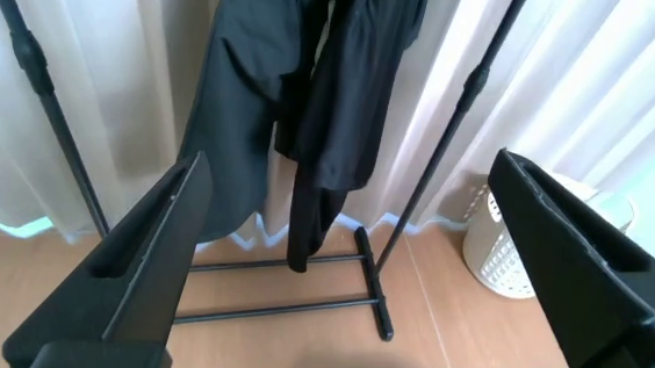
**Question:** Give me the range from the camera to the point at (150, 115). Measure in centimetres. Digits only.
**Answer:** 94.2

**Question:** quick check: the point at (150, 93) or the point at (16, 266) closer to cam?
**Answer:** point at (150, 93)

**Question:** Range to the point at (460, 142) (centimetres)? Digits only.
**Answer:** 113.5

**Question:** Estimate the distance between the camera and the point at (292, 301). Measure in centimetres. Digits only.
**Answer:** 123.1

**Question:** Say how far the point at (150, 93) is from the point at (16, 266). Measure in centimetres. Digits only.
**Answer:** 75.0

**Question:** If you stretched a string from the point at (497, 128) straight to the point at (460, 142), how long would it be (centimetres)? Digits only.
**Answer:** 11.2

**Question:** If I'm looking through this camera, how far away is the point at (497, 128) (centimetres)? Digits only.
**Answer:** 106.3

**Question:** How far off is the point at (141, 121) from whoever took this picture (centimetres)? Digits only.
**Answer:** 95.5

